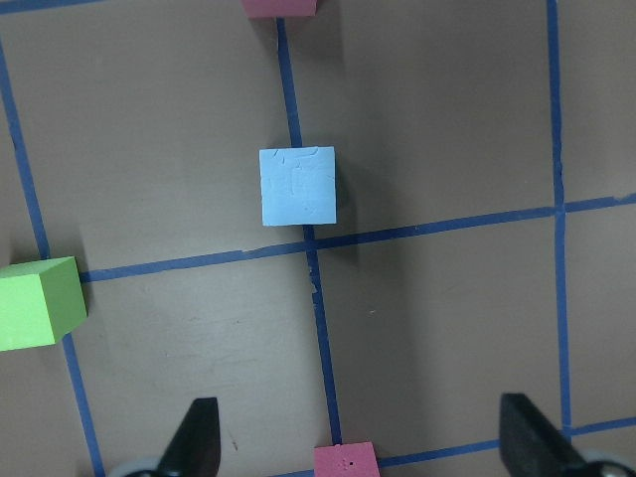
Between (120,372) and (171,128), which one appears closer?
(171,128)

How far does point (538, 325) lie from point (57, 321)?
44.2 centimetres

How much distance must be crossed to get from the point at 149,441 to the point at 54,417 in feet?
0.31

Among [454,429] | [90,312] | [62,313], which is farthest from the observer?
[454,429]

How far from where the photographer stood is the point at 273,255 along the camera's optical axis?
1.418ft

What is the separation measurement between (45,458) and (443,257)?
44.2 centimetres

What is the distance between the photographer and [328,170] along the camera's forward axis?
1.196ft

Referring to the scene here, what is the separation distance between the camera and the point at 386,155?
16.59 inches

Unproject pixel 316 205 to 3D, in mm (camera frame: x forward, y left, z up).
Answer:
(369, 5, 26)

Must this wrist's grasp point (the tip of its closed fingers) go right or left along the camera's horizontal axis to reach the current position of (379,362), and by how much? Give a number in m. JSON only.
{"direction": "right", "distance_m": 0.045}

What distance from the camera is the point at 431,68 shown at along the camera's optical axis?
41.0 cm

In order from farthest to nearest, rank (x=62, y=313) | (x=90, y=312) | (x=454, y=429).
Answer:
(x=454, y=429), (x=90, y=312), (x=62, y=313)

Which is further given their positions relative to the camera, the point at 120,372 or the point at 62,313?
the point at 120,372

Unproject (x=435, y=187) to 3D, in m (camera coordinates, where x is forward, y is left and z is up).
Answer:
(0.429, -0.106, 0.047)

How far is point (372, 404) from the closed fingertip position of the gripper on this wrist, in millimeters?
327

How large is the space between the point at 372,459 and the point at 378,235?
21.9cm

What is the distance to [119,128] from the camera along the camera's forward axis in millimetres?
404

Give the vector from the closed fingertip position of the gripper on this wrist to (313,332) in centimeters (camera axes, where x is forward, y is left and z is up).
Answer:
(28.8, 2.1, -3.4)

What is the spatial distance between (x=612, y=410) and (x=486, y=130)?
32.6cm

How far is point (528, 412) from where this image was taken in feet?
0.43

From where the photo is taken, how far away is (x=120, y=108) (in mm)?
401

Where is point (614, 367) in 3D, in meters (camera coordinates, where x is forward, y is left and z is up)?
(0.472, -0.301, -0.134)

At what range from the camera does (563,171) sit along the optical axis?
433mm

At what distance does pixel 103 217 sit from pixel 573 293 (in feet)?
1.50

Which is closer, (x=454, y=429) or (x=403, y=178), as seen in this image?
(x=403, y=178)

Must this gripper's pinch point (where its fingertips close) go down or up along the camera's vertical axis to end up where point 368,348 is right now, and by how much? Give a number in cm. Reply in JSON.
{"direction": "down", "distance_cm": 5.1}

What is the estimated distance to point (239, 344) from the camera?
17.56 inches
